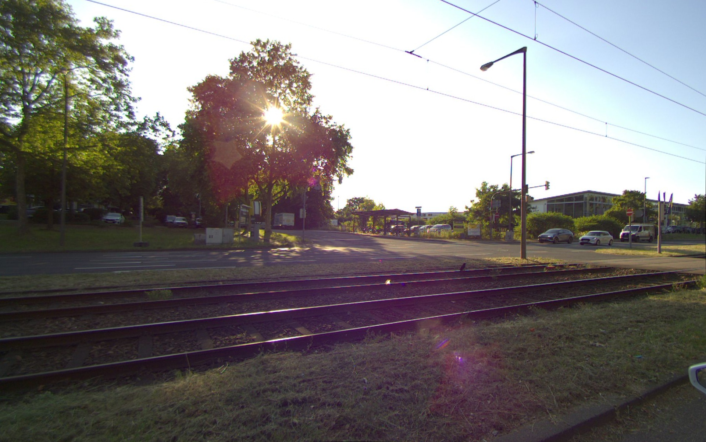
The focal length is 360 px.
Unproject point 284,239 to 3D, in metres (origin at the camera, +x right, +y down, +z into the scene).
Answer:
(-6.37, 1.40, 32.51)

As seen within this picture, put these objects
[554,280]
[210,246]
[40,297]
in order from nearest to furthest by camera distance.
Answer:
[40,297], [554,280], [210,246]

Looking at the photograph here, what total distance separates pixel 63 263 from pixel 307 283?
32.5ft

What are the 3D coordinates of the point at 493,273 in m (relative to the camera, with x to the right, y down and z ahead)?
(4.23, 1.45, 11.14)

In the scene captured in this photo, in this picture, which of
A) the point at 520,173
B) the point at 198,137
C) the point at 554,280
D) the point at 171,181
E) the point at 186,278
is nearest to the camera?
the point at 186,278

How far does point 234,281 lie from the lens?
900cm

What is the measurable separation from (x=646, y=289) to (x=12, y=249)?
28522 mm

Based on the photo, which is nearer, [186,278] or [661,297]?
[661,297]

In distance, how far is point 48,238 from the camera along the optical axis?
23.5 m

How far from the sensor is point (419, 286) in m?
9.20

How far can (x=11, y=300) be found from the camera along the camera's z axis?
6.92 m

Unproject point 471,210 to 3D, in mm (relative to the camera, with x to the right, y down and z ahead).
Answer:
(14886, -1598, 46694)

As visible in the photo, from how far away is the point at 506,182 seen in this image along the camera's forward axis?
45.1 metres

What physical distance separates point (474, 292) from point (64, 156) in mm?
29654

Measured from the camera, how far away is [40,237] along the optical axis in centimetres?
2355

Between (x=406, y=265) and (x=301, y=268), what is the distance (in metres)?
3.93

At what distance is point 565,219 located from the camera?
5242 cm

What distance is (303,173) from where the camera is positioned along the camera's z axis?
44390 mm

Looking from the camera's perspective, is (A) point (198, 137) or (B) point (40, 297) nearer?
(B) point (40, 297)

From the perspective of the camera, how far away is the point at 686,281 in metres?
10.7

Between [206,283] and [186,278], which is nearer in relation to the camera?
[206,283]

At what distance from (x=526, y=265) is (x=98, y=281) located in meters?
14.3

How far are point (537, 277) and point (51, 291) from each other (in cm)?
1276
